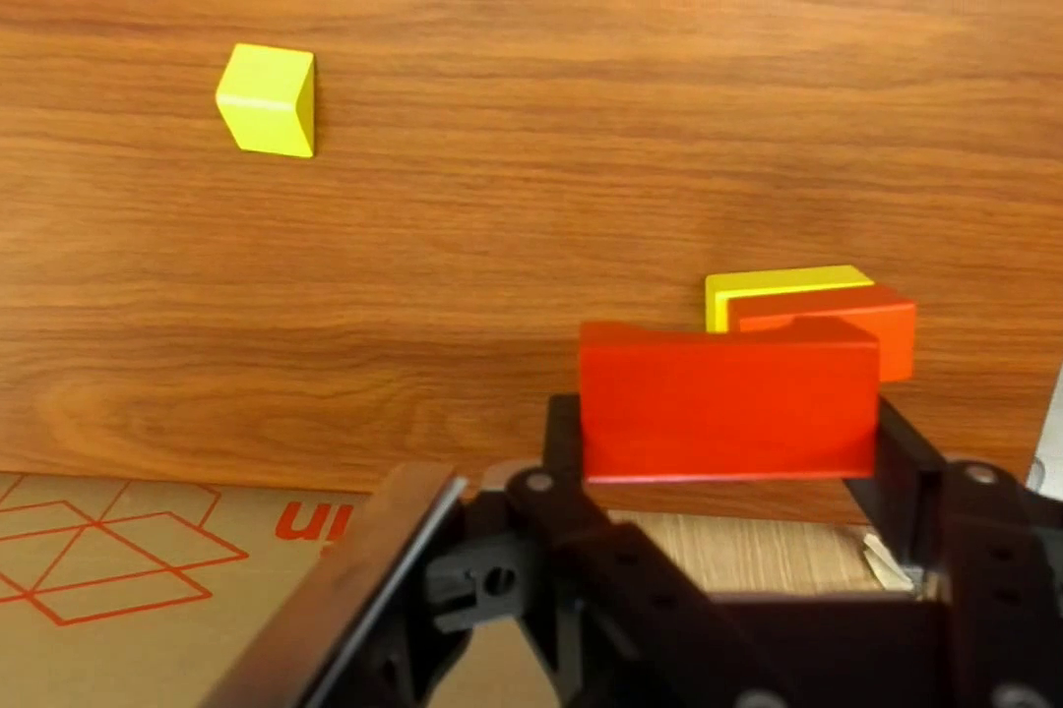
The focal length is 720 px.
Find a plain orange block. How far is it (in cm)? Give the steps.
Location: (736, 404)
Edges: (581, 403), (877, 397)
Size in pixels = sqrt((877 - 581)**2 + (403 - 397)**2) = 296 px
Actual size ~ 6.0 cm
Depth = focal length * actual size / size in pixels = 720 * 6.0 / 296 = 14.6 cm
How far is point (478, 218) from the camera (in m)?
0.304
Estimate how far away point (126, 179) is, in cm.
29.8
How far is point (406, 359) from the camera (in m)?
0.327
